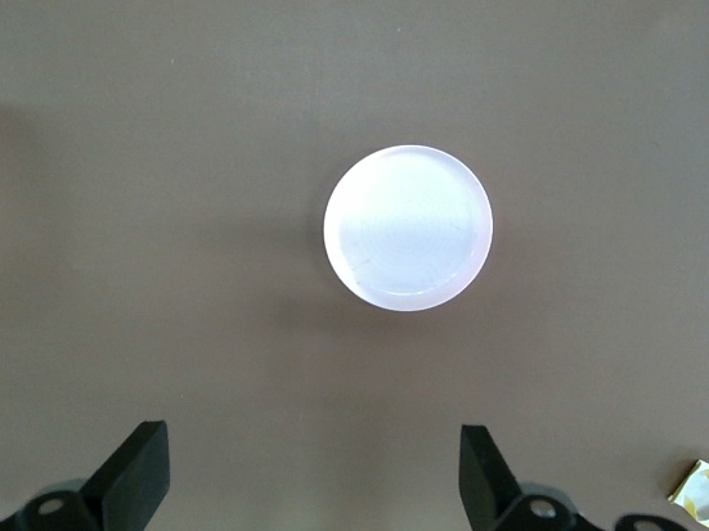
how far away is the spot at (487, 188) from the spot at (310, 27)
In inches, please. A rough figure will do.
10

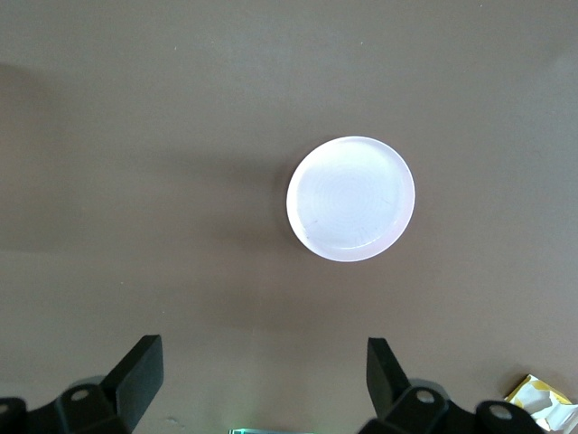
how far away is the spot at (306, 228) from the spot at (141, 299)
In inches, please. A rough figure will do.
11

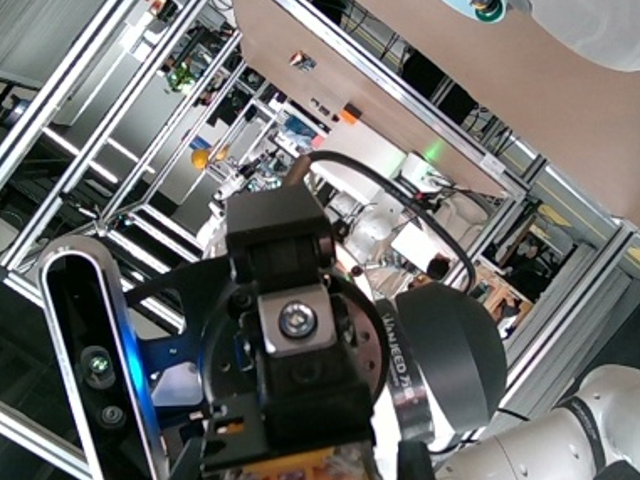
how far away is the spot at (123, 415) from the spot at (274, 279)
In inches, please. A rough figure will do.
4

